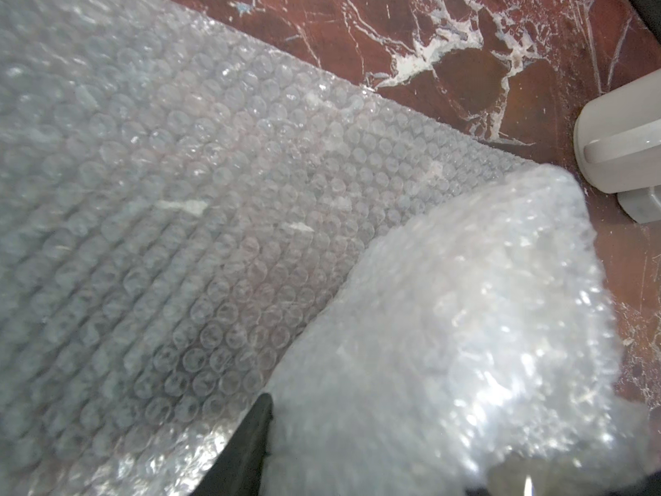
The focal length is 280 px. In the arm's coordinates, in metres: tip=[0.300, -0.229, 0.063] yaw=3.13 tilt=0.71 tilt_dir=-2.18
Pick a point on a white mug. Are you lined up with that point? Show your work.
White mug: at (654, 133)
Spot straight below the gripper: (294, 364)
Offset right in the image ≈ 0.229 m
Offset up in the image ≈ 0.129 m
Image right, in the arm's axes = (cos(yaw), sin(yaw)) = (cos(3.13), sin(3.13)) = (-1.000, 0.012)
Image up, in the arm's axes = (-sin(yaw), cos(yaw)) = (-0.012, -1.000)
Move = offset right * image right + offset up * image up = 0.229 * (-1.000, 0.012) + 0.129 * (-0.012, -1.000) = (-0.231, -0.126) m
New position = tip + move = (0.300, -0.229) + (-0.231, -0.126) = (0.069, -0.355) m
Length of the move = sqrt((-0.231)^2 + (-0.126)^2) = 0.263 m
Lined up (within 0.02 m)? 0.263 >= 0.02, so no
